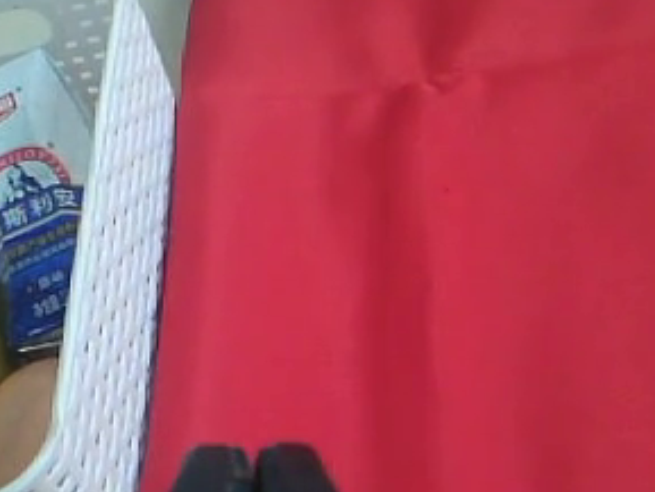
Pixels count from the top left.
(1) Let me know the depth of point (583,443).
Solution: Around 30.9cm
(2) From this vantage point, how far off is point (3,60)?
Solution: Around 41.3cm
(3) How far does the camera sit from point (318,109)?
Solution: Around 40.4cm
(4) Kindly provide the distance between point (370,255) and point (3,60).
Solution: Around 16.3cm
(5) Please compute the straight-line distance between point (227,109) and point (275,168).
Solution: Around 3.4cm
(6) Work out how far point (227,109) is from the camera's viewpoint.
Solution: Around 40.5cm
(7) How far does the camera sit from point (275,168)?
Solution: Around 38.7cm
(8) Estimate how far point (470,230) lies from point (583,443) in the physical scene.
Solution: Around 8.1cm
